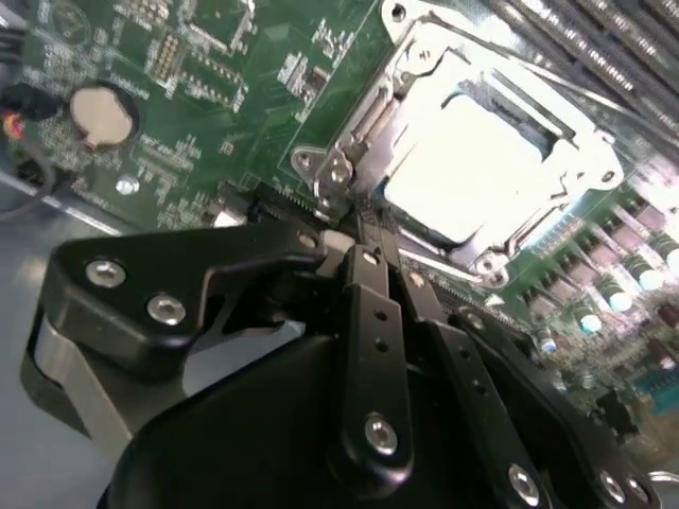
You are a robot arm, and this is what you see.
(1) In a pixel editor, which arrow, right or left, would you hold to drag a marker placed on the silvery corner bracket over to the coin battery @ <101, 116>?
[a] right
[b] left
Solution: [b]
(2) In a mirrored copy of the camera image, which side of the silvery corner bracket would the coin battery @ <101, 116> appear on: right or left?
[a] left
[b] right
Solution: [b]
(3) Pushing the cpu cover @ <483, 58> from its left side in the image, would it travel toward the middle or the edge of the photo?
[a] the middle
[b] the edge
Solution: [b]
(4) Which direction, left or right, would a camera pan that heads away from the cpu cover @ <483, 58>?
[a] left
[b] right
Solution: [a]
